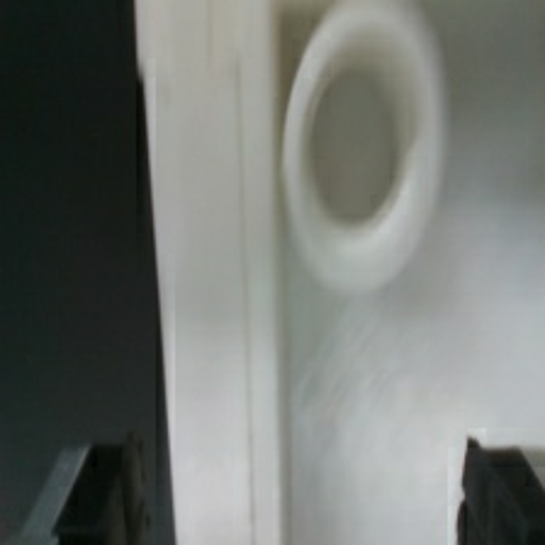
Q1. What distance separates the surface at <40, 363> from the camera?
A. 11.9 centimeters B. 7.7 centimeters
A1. A

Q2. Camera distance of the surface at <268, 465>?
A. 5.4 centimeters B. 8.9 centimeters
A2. B

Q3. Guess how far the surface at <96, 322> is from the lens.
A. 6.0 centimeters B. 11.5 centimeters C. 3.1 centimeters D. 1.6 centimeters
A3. B

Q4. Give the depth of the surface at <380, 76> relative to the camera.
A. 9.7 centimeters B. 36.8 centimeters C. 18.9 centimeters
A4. A

